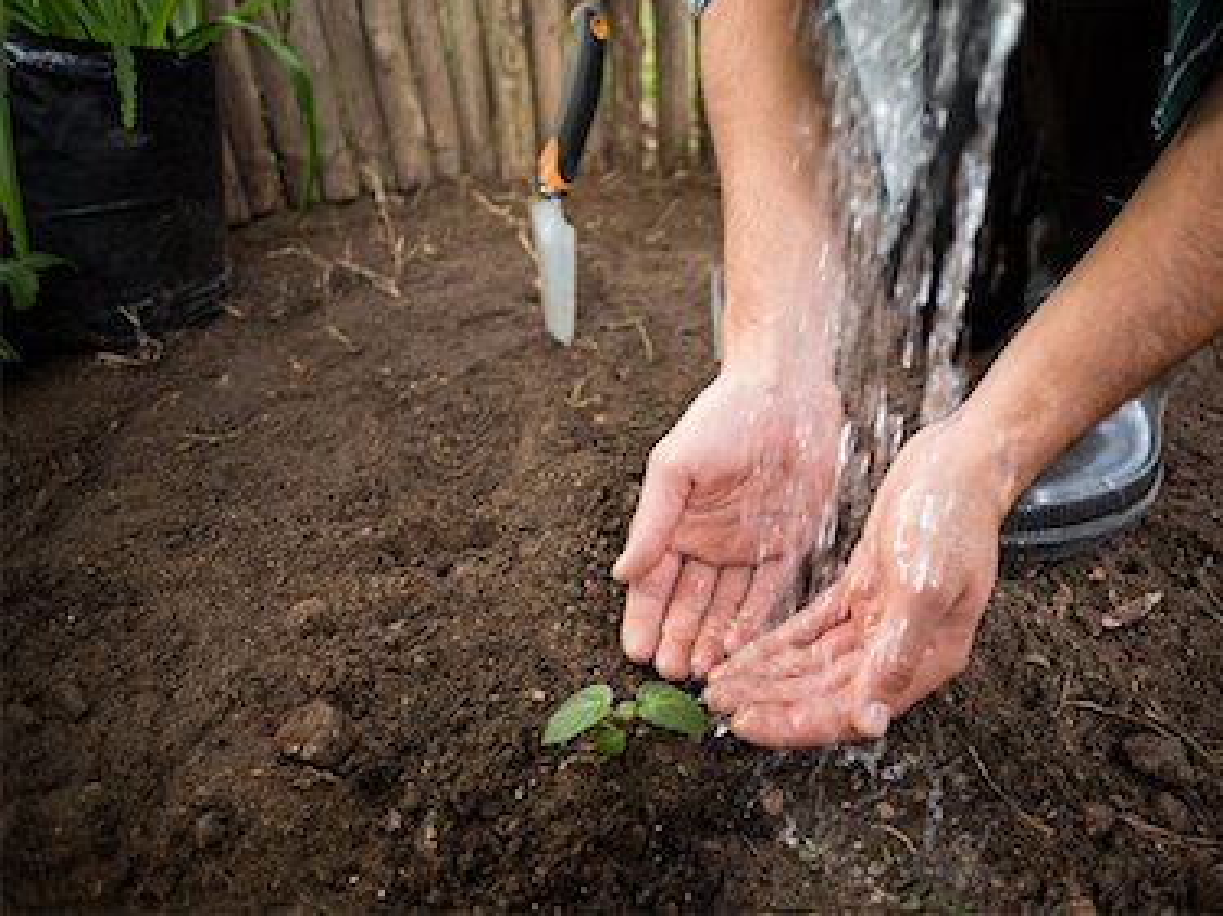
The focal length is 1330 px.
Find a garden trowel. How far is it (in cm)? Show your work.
Location: (565, 171)
Endpoints: (549, 330), (585, 4)
Apparent size = √((585 - 549)² + (330 - 4)²) = 328 px
True size ≈ 23.0 cm
Depth = focal length · true size / apparent size = 1330 · 23.0 / 328 = 93.3 cm
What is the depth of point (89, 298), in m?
0.93
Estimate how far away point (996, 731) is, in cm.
67.5
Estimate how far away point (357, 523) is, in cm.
79.0
